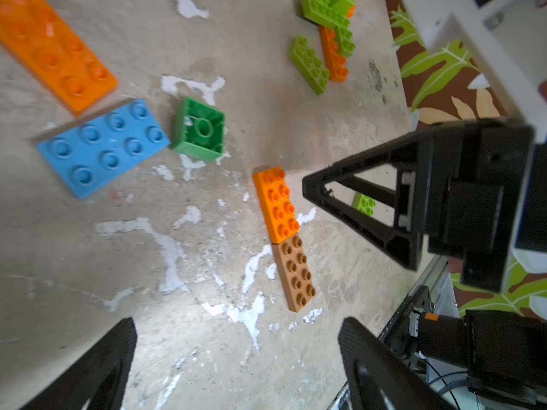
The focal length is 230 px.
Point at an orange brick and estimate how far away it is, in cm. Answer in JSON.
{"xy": [23, 23], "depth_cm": 11.5}
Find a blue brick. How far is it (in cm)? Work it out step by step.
Pixel: (92, 152)
Endpoints: (57, 173), (152, 114)
Apparent size = sqrt((152 - 57)**2 + (173 - 114)**2) = 112 px
Actual size ~ 6.3 cm
Distance from the camera = focal length * actual size / apparent size = 230 * 6.3 / 112 = 12.9 cm
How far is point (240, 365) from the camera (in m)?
0.182
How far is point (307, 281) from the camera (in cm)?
22.7
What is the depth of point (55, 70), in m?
0.121
